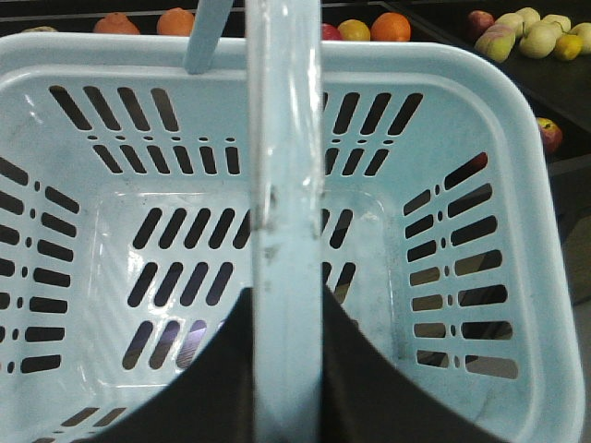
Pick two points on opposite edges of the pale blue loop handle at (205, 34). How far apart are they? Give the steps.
Physical span ≈ 1.1 cm
Opposite edges: (192, 30), (218, 39)
Span in pixels = √((218 - 192)² + (39 - 30)²) = 28 px
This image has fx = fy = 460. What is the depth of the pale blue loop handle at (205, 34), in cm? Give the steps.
Depth = focal length · physical span / span in pixels = 460 · 1.1 / 28 = 18.1 cm
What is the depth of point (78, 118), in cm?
26.0
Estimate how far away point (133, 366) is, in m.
0.304
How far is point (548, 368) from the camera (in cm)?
18.7
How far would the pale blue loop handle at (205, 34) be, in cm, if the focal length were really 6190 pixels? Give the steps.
Depth = focal length · physical span / span in pixels = 6190 · 1.1 / 28 = 243.2 cm
